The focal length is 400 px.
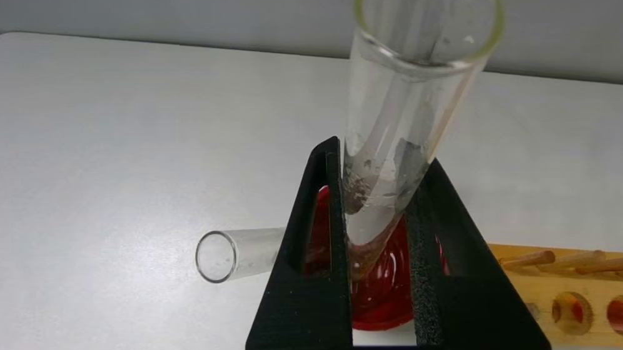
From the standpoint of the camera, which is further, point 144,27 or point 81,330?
point 144,27

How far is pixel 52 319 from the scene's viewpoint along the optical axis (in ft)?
0.965

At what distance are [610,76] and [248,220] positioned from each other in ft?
1.132

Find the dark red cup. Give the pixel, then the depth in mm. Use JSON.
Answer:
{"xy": [380, 302], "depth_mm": 228}

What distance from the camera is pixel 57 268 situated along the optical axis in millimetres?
305

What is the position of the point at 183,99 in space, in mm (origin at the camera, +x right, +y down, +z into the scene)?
(-108, -64, 347)

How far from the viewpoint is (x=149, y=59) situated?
14.15 inches

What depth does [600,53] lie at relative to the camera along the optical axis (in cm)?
31.9

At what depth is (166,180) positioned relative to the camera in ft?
1.067

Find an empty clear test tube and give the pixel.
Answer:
(415, 69)

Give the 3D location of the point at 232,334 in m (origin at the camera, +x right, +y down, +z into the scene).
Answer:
(-0.055, 0.112, 0.289)

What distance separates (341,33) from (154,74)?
16.6cm

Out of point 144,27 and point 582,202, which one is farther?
point 144,27

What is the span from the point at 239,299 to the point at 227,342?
0.029 metres

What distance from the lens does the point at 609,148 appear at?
0.330 metres

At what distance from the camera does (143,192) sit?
32.2 centimetres

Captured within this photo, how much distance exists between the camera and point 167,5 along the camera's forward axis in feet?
1.054

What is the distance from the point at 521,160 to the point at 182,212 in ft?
0.909

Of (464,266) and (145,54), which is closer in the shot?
(464,266)
